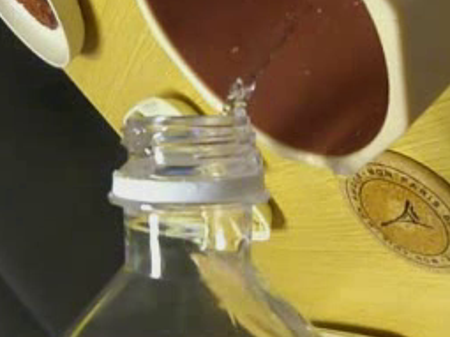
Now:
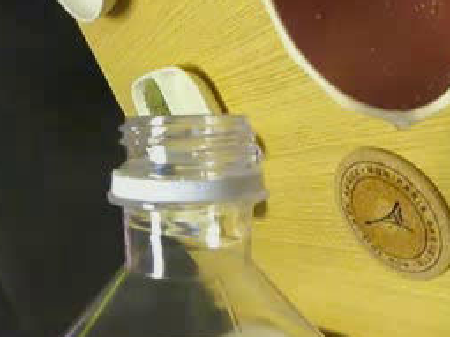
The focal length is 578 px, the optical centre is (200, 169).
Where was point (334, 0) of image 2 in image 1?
[248, 25]
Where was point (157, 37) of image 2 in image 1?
[133, 69]
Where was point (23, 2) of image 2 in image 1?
[3, 54]
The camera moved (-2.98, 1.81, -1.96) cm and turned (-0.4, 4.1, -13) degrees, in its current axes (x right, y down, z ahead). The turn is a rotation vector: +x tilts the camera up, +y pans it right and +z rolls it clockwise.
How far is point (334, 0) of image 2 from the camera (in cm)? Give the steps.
In image 1: (248, 25)
Lens distortion: too large to triangulate
Estimated depth: about 17.1 cm
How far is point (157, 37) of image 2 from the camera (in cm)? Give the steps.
In image 1: (133, 69)
Lens distortion: too large to triangulate
Estimated depth: about 51.6 cm
